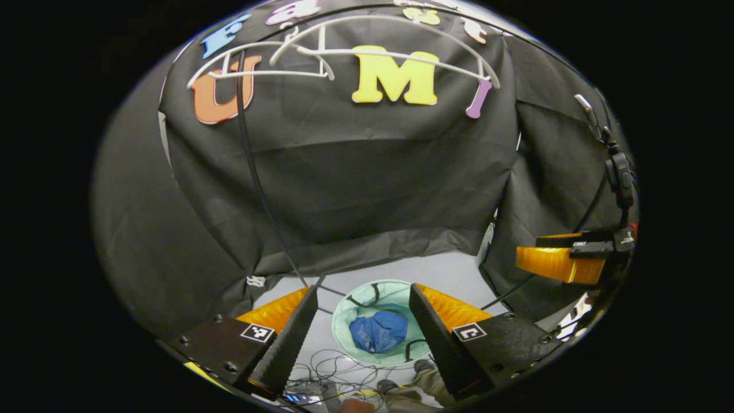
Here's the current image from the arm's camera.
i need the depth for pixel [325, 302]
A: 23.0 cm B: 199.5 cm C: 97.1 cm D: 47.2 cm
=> C
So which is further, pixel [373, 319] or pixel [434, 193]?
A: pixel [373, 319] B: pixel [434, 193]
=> B
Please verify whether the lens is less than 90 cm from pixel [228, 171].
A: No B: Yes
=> B
